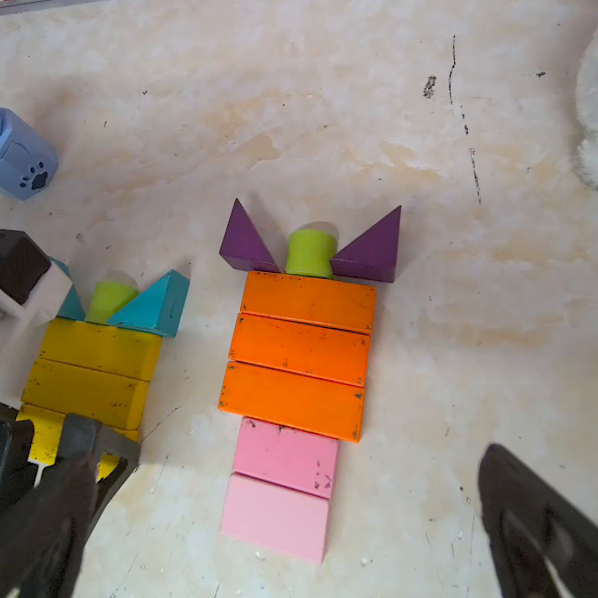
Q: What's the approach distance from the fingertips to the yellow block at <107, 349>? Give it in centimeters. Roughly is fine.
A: The fingertips would draw level with the yellow block at <107, 349> after a forward move of 16 centimeters.
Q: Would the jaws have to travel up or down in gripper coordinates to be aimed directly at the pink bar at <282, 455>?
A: To aim directly at the pink bar at <282, 455>, the end effector must shift, in its own frame, down.
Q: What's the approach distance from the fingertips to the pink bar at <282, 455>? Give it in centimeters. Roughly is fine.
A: The fingertips would draw level with the pink bar at <282, 455> after a forward move of 9 centimeters.
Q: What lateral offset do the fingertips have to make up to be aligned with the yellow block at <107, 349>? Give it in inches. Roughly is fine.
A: Lining my fingers up with the yellow block at <107, 349> takes a sideways move of 5 inches left.
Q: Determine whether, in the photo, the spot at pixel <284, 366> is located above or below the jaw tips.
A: The spot at pixel <284, 366> appears above the jaw tips in the photo.
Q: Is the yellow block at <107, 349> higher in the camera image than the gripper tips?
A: Yes.
